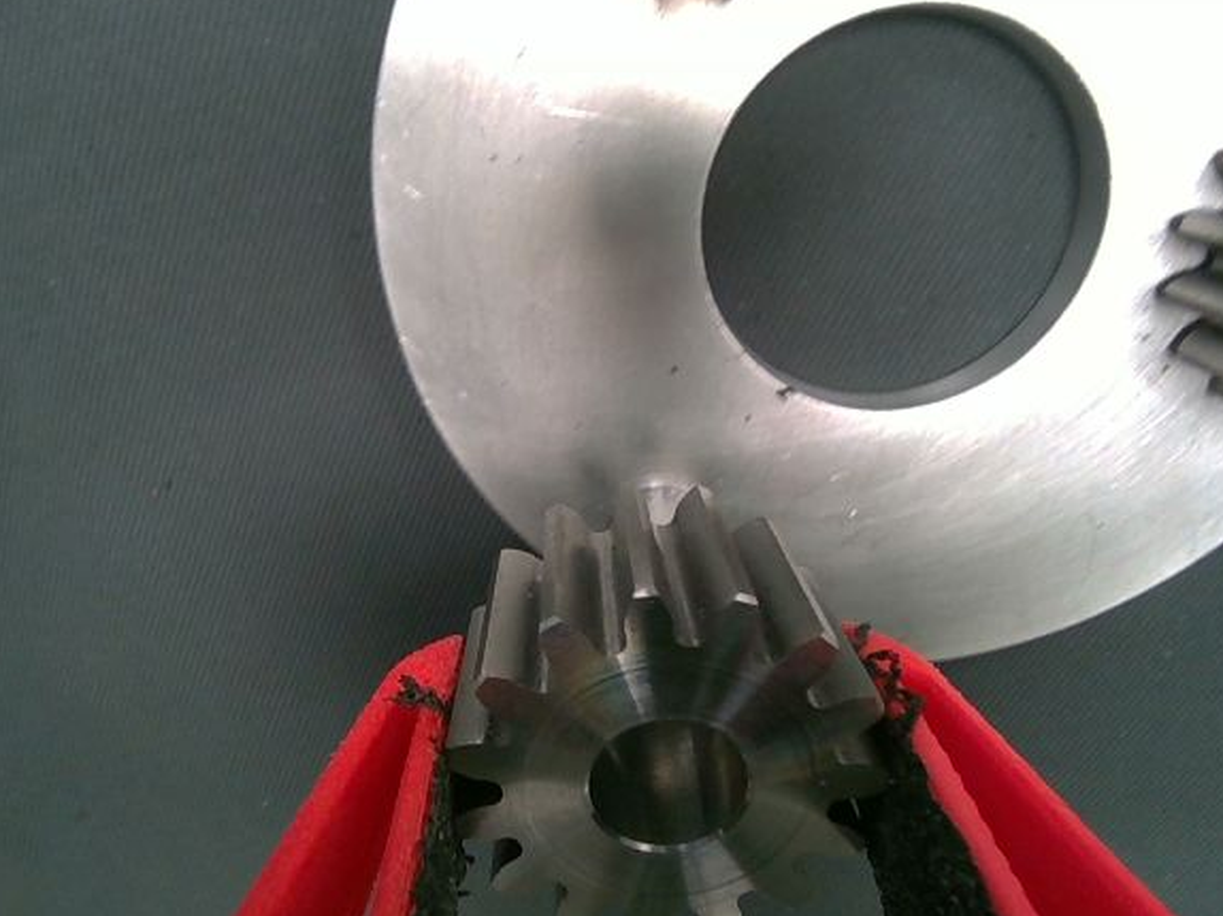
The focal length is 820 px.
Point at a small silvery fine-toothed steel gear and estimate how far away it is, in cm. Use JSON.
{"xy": [665, 708], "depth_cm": 7.6}
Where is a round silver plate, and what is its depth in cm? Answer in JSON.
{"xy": [557, 105], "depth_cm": 10.1}
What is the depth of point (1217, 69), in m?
0.10
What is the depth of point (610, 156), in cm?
10.3
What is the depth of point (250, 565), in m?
0.14
